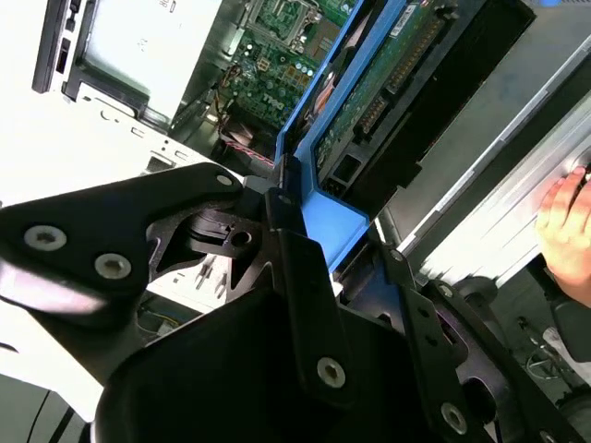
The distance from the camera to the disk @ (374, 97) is 4.9 inches.
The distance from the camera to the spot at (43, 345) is 2.5 inches.
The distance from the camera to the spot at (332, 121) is 6.2 inches.
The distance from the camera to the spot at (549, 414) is 3.5 inches.
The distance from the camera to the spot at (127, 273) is 2.7 inches.
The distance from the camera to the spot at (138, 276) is 2.7 inches.
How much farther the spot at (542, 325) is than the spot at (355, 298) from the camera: 60.9 inches.
